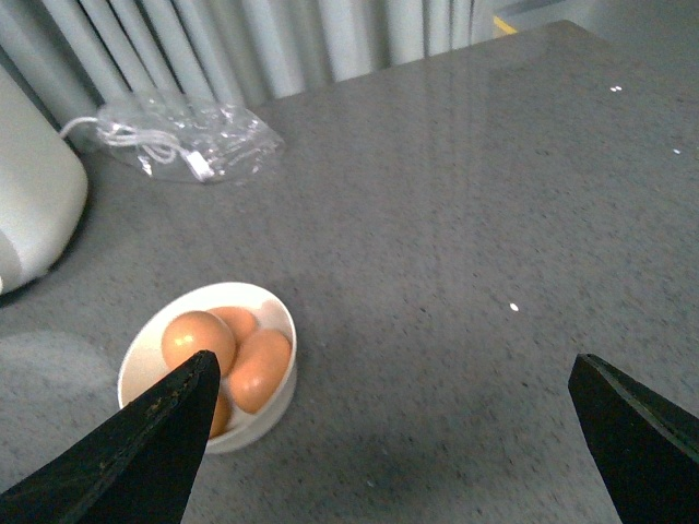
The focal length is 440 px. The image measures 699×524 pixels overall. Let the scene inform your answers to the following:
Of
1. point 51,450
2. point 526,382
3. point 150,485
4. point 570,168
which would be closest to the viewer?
point 150,485

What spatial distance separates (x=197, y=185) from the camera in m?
0.493

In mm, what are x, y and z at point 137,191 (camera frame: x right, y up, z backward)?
(-249, 88, -504)

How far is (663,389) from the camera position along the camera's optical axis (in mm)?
261

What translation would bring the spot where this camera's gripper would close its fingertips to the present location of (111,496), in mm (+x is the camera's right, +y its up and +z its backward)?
(-44, -12, 35)

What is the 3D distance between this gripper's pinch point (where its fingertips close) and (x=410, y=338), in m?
0.220

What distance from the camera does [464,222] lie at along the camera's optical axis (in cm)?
38.3

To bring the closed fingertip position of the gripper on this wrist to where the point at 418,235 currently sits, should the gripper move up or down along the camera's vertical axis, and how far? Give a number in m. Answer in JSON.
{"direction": "up", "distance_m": 0.051}

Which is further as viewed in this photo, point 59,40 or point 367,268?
point 59,40

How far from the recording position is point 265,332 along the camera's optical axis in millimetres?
295

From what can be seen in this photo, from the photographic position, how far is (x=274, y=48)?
22.24 inches

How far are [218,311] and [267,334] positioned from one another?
0.144 ft

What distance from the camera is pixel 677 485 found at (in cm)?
7.0

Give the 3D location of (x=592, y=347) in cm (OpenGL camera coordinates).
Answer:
(16.0, -5.3, -28.6)

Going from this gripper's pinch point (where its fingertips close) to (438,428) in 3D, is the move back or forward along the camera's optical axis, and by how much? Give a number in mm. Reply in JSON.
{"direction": "forward", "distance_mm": 170}

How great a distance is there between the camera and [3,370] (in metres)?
0.361

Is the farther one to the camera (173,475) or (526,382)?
(526,382)

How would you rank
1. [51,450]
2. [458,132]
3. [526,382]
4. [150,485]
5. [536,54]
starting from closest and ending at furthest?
[150,485] < [526,382] < [51,450] < [458,132] < [536,54]

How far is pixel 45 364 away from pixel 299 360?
221 mm

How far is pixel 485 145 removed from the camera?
45.1cm

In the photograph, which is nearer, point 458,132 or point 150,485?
point 150,485

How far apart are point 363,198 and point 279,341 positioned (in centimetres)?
19.2

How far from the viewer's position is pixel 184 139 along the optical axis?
0.502 metres

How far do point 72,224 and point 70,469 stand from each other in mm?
451

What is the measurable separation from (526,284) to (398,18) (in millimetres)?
432

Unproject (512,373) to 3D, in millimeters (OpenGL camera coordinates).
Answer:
(107, -70, -285)

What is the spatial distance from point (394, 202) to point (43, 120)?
0.361 meters
